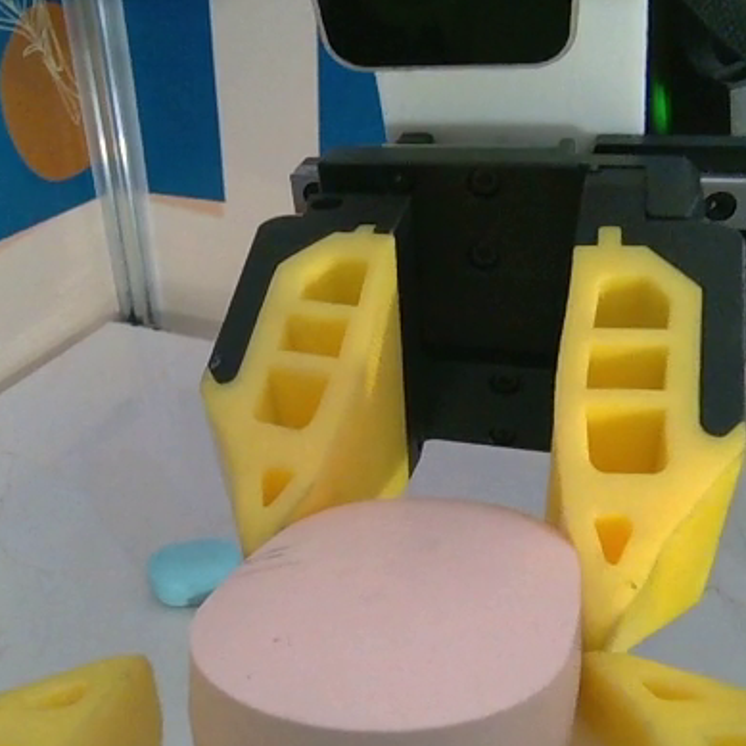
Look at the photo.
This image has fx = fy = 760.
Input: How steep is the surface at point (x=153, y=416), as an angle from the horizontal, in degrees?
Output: 0°
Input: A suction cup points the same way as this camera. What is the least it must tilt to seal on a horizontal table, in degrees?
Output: 61°
